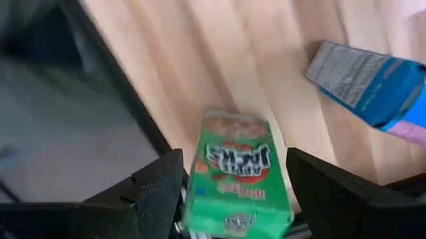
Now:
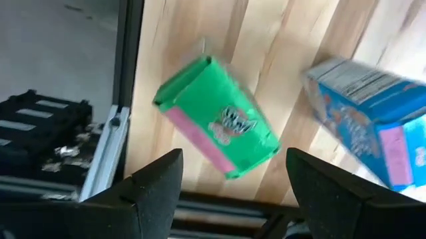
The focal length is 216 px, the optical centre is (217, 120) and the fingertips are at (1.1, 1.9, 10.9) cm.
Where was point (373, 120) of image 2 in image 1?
[370, 124]
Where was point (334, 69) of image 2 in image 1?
[325, 64]
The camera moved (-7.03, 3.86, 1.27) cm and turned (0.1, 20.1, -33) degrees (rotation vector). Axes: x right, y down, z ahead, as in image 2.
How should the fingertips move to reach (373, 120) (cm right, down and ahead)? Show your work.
In image 1: (370, 124)
Lens distortion: small
With the camera's turn undone = (370, 124) rotated by (-0.1, -20.1, 33) degrees = (257, 175)
Shift in x = 257 − 373 = -116 px
Pixels from centre = 257 − 217 = 40 px
Depth = (focal length × move right − pixels from centre × move ahead) ÷ shift = (216 × (-7.03) − 40 × 1.27) ÷ (-116) = (-1518.48 − 50.8) ÷ (-116) = -1569.28 ÷ (-116) = 13.5 cm
Right of the camera = (x − centre x) × depth ÷ focal length = (373 − 217) × 13.5 ÷ 216 = 9.8 cm
Down from the camera = (y − centre y) × depth ÷ focal length = (120 − 120) × 13.5 ÷ 216 = 0.0 cm
Offset = (right, down, depth) − fingertips = (9.8, 0.0, 13.5) − (1.1, 1.9, 10.9) = (8.7, -1.9, 2.6) cm
Would closing now pinch that exact spot? no
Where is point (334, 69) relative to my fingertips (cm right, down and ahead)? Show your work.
In image 1: (325, 64)
Lens distortion: small
With the camera's turn undone = (325, 64) rotated by (-0.1, -20.1, 33) degrees = (256, 111)
Shift in x = 256 − 334 = -78 px
Pixels from centre = 256 − 217 = 39 px
Depth = (focal length × move right − pixels from centre × move ahead) ÷ shift = (216 × (-7.03) − 39 × 1.27) ÷ (-78) = (-1518.48 − 49.53) ÷ (-78) = -1568.01 ÷ (-78) = 20.1 cm
Right of the camera = (x − centre x) × depth ÷ focal length = (334 − 217) × 20.1 ÷ 216 = 10.9 cm
Down from the camera = (y − centre y) × depth ÷ focal length = (69 − 120) × 20.1 ÷ 216 = -4.7 cm
Offset = (right, down, depth) − fingertips = (10.9, -4.7, 20.1) − (1.1, 1.9, 10.9) = (9.8, -6.6, 9.2) cm
Would closing now pinch that exact spot? no
